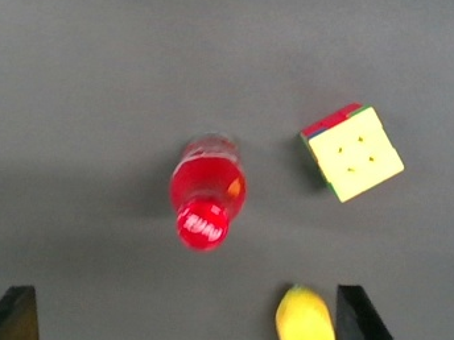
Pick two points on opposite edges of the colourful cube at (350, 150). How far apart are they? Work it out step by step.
Actual size ≈ 5.7 cm
Edge pixels: (320, 167), (384, 133)
Size in pixels = √((384 - 320)² + (167 - 133)²) = 72 px
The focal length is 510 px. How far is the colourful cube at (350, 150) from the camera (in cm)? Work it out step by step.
Distance from the camera = focal length · actual size / size in pixels = 510 · 5.7 / 72 = 40.4 cm
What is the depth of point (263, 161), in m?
0.449
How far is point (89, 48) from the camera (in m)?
0.441
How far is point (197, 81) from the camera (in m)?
0.443
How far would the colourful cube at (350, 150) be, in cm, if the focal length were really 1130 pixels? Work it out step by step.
Distance from the camera = focal length · actual size / size in pixels = 1130 · 5.7 / 72 = 89.5 cm
